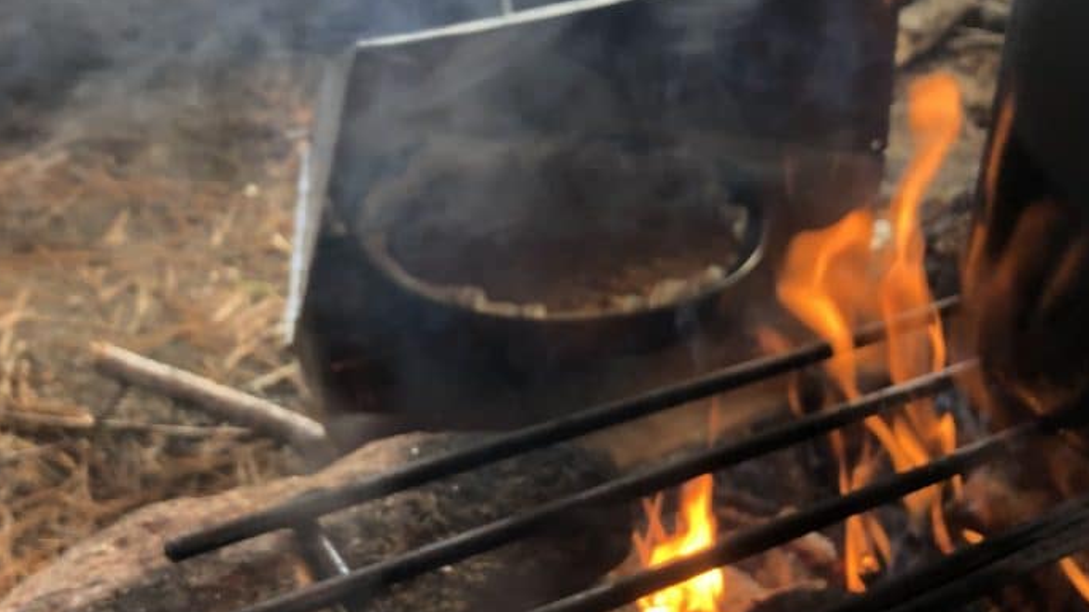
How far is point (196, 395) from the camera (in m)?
0.780
